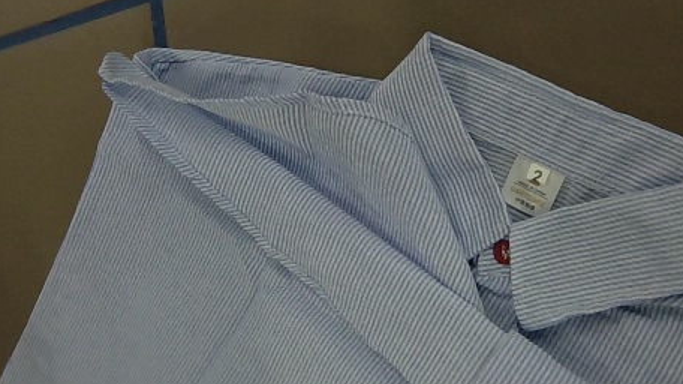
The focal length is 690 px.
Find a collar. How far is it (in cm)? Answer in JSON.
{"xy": [644, 224], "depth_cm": 30.6}
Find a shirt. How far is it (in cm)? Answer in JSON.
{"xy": [288, 362], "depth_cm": 39.4}
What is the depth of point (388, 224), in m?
0.362
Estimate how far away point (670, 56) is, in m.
0.308
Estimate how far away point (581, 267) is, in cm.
32.0
